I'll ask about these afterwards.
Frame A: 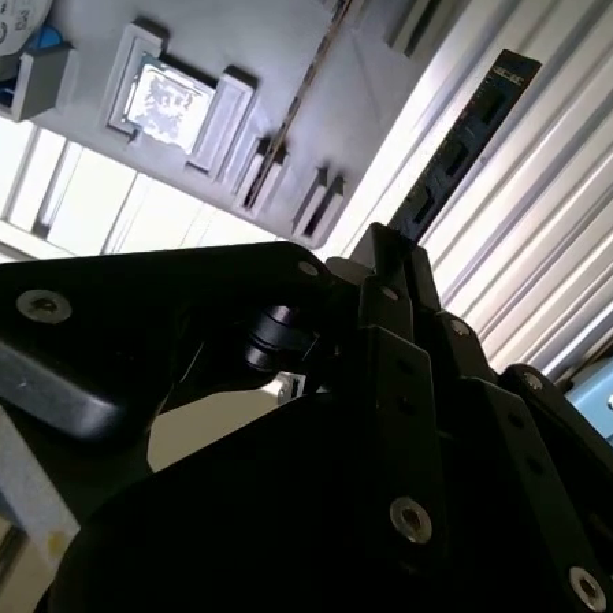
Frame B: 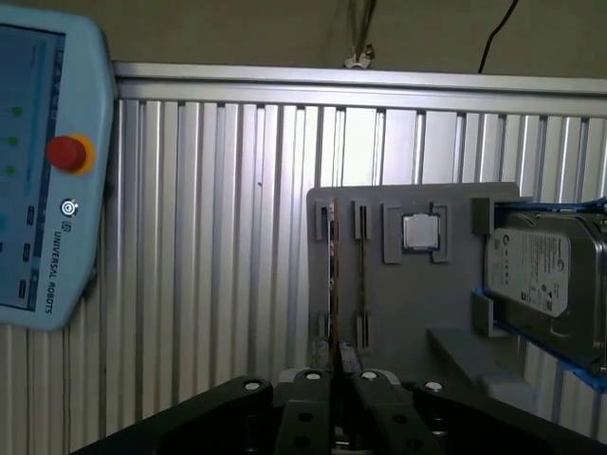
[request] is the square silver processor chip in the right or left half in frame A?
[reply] Left.
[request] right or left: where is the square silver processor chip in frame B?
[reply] Right.
